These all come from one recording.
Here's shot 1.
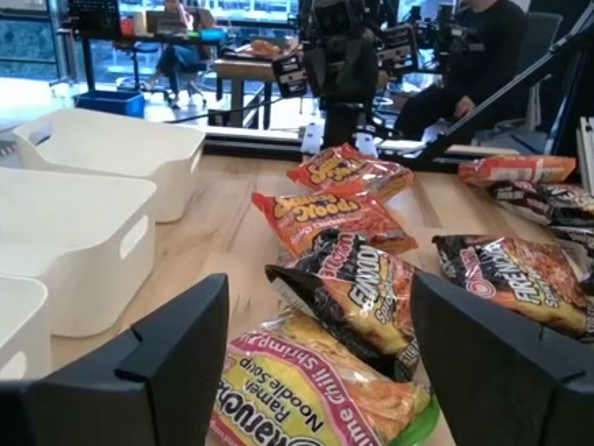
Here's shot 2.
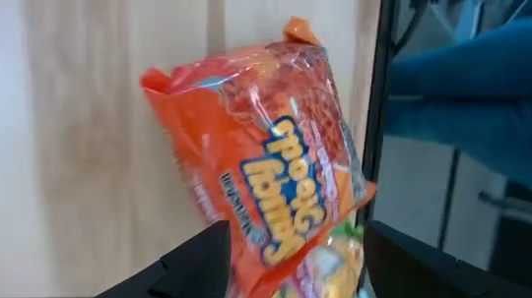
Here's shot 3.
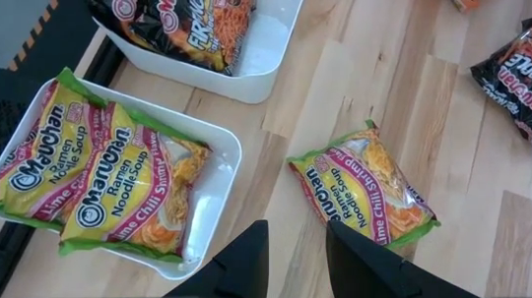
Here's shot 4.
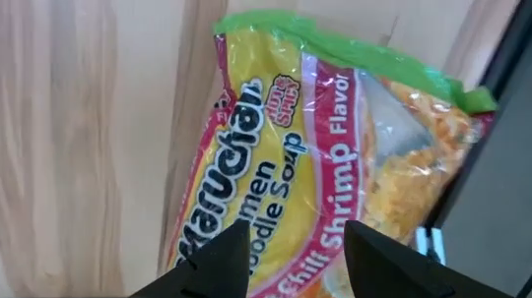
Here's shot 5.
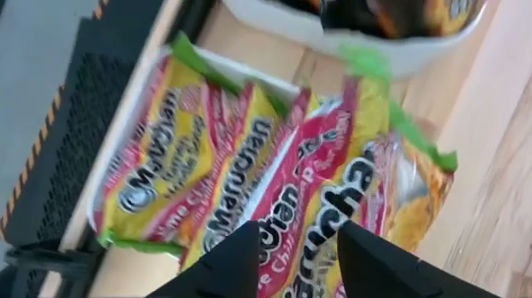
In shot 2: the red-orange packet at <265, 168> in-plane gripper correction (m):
left 0.012 / up 0.001
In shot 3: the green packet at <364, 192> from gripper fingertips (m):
0.239
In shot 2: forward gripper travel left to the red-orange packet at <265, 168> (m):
0.071
